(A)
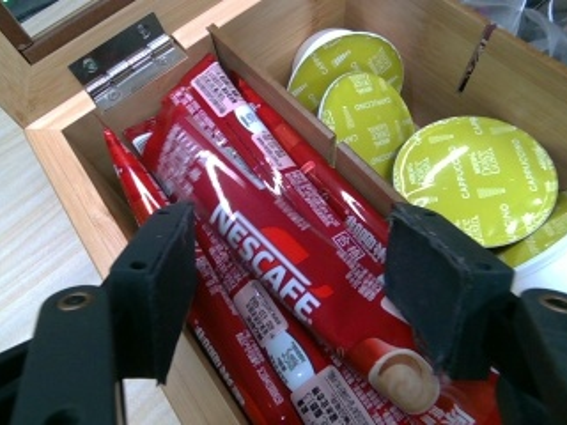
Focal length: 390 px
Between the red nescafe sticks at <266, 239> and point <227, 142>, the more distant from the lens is point <227, 142>.
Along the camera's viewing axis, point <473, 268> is 2.6 in out.
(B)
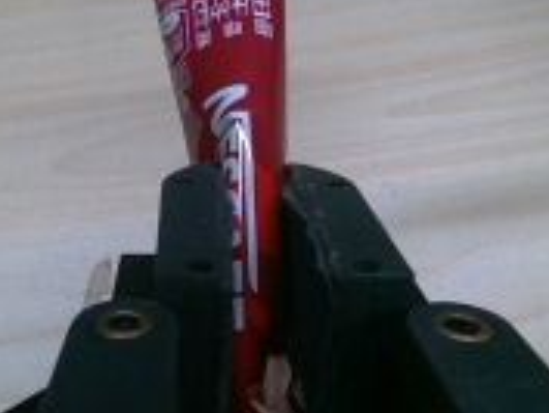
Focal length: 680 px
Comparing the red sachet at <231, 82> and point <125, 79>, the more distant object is point <125, 79>.
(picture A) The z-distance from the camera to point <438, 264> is 2.8 in.
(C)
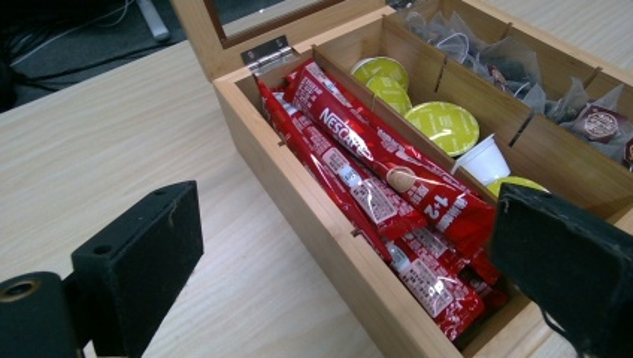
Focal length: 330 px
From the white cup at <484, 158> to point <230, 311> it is 7.5 in.
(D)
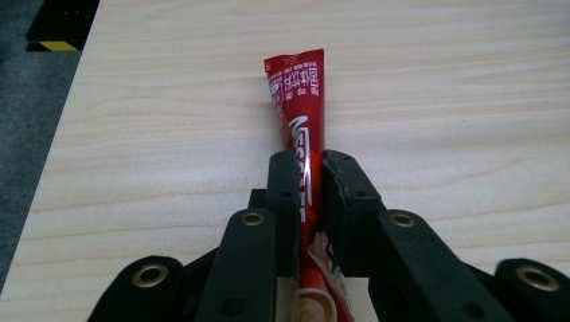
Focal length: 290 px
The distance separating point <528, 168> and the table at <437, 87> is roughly 2.2 in.
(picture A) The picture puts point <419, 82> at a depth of 6.8 in.
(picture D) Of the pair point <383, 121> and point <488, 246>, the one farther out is point <383, 121>.
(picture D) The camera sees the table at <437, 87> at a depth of 5.9 in.
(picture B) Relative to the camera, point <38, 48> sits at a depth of 8.3 in.
